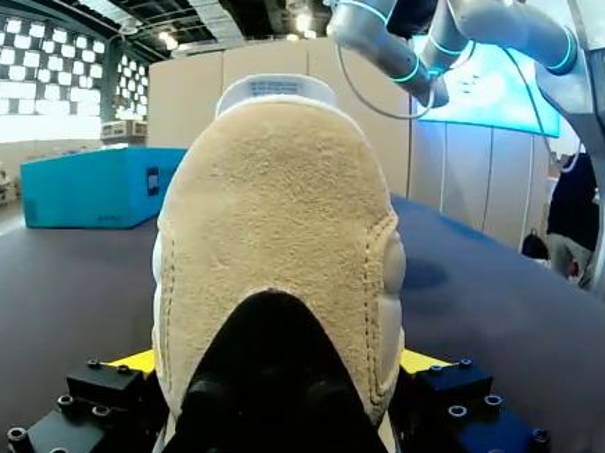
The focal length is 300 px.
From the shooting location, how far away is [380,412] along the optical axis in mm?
71

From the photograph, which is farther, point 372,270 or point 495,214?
point 495,214

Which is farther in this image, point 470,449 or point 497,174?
point 497,174

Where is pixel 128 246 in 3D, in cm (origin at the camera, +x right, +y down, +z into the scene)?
(-23.9, 2.7, 35.5)

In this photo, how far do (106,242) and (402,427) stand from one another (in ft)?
1.442

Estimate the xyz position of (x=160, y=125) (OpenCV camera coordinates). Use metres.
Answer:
(-1.344, -0.984, 2.474)

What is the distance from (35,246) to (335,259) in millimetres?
496

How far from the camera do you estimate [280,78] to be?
6.41 inches

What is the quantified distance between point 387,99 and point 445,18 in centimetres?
180.8

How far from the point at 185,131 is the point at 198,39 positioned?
17.894ft

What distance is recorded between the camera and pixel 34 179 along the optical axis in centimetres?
39.7

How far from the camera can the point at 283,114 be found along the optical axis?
0.255 feet

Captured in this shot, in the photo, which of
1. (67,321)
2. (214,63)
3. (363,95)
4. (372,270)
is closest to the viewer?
(372,270)

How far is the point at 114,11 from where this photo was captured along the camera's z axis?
12.806 feet

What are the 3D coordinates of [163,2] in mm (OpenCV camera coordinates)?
(-2767, -4742, 4276)

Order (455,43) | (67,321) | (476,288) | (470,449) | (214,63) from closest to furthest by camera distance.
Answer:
(470,449), (67,321), (476,288), (455,43), (214,63)

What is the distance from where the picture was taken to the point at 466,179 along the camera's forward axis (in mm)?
2230

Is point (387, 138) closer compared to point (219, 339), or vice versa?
point (219, 339)

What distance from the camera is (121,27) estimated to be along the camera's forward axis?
463.3cm

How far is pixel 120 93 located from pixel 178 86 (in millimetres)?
5205

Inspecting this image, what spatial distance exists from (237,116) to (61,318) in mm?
224

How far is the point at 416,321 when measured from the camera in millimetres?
208

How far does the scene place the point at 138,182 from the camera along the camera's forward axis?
463 millimetres
